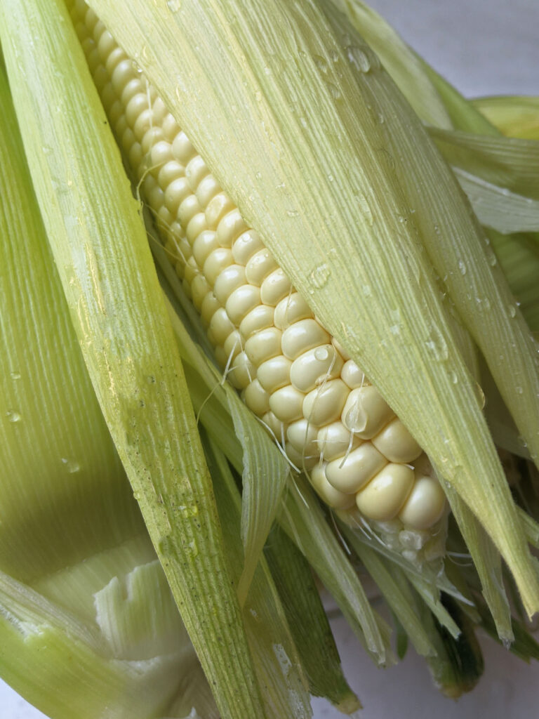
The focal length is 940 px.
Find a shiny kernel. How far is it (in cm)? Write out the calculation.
Position in the image: (386, 492)
Edge pixels: (364, 515), (409, 467)
Size in the image = sqrt((409 - 364)**2 + (515 - 467)**2) = 66 px
True size ~ 1.1 cm
Depth = focal length * true size / size in the image = 940 * 1.1 / 66 = 15.7 cm
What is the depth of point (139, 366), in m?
0.156
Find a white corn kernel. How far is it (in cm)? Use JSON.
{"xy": [355, 468], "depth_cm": 15.9}
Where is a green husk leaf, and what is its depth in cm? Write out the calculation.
Position in the image: (333, 567)
Edge pixels: (290, 489), (388, 662)
Size in the image = sqrt((388 - 290)**2 + (662 - 489)**2) = 199 px
True size ~ 3.7 cm
Depth = focal length * true size / size in the image = 940 * 3.7 / 199 = 17.5 cm
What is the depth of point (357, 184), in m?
0.156
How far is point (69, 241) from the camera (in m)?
0.164
